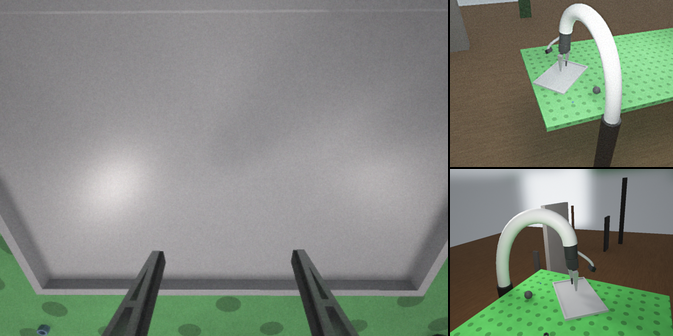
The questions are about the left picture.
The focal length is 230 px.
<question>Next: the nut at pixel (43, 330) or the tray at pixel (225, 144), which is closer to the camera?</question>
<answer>The tray</answer>
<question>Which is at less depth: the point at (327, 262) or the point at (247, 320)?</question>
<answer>The point at (327, 262)</answer>
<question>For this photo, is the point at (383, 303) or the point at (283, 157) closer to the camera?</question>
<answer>The point at (283, 157)</answer>
